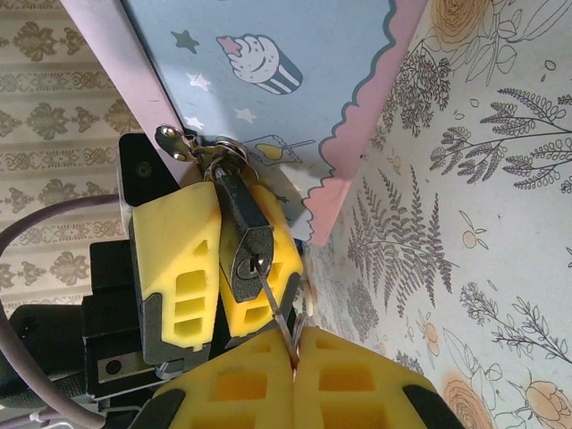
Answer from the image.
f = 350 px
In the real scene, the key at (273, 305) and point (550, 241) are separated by 9.3 centimeters, point to point.
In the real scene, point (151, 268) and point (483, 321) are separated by 13.7 centimeters, point to point.
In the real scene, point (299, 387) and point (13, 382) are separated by 20.7 centimeters, point to point.
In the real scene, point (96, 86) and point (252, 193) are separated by 68.7 centimeters, point to point.
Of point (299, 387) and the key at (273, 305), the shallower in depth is point (299, 387).
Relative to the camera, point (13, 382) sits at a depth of 18.9 centimeters.
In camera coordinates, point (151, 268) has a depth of 11.1 centimeters.
